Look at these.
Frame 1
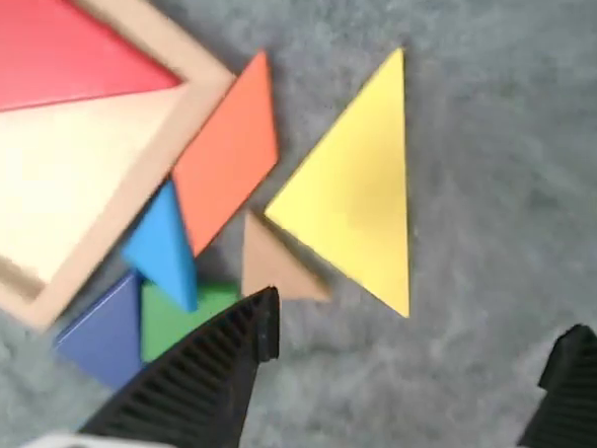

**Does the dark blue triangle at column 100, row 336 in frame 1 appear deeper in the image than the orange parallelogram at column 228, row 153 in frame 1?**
yes

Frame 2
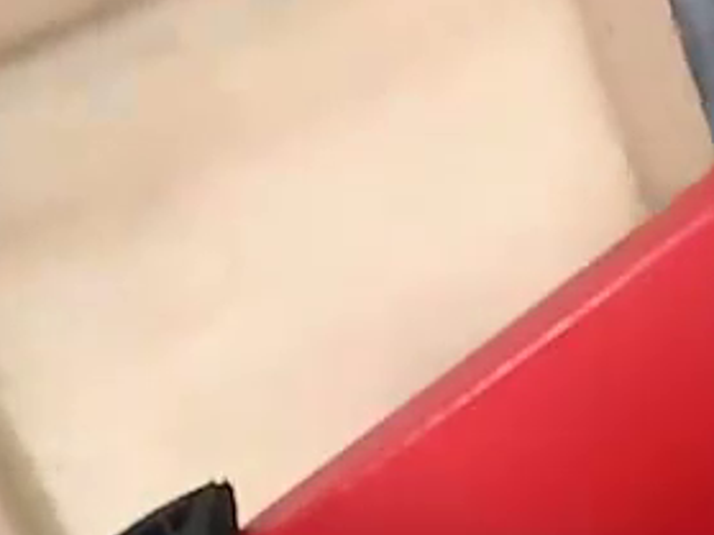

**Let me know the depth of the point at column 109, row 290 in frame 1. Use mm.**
That's 177 mm.

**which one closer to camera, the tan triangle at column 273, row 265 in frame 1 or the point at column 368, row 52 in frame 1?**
The nearer one is the point at column 368, row 52 in frame 1.

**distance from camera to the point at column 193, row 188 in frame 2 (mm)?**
170 mm, roughly.

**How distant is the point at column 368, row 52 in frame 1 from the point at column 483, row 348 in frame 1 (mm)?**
About 127 mm, straight-line.

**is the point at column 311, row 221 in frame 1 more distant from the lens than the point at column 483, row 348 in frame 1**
no

